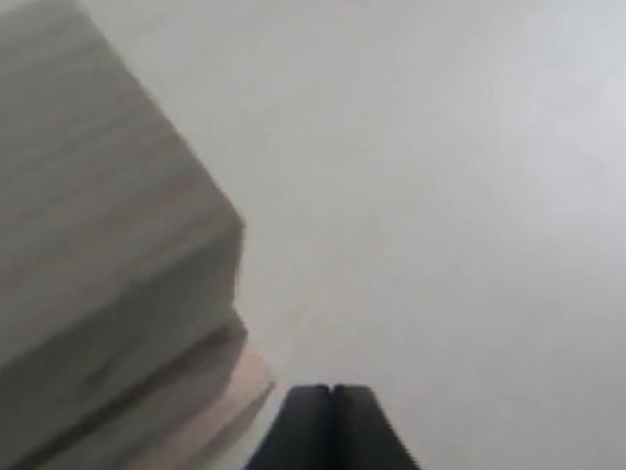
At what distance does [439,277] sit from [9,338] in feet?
0.794

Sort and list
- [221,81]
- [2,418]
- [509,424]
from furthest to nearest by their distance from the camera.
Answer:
[221,81] > [509,424] > [2,418]

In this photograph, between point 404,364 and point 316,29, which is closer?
point 404,364

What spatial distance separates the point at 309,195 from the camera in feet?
1.053

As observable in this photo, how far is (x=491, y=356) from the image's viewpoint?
12.02 inches

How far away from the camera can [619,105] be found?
370mm

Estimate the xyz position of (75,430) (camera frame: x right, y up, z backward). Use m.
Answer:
(-0.043, -0.036, -0.136)

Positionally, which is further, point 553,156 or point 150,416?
point 553,156

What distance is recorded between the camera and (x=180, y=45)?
1.119ft

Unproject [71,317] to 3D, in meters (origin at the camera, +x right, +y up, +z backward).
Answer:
(-0.030, -0.010, -0.094)

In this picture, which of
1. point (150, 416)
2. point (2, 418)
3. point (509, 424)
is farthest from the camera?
point (509, 424)

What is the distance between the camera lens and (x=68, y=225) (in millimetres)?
97

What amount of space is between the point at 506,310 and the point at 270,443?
237 mm

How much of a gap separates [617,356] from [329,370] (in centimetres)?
12.6

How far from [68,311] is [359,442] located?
0.041 metres

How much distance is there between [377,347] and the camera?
11.75 inches

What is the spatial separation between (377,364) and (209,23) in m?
0.176

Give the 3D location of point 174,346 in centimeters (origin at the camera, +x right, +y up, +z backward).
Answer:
(-2.5, -2.0, -13.4)

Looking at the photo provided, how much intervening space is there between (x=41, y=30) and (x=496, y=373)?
24.1 centimetres

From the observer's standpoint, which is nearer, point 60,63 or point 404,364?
point 60,63

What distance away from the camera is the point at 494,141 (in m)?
0.349

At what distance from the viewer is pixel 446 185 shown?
1.099 ft

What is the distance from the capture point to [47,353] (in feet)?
0.315
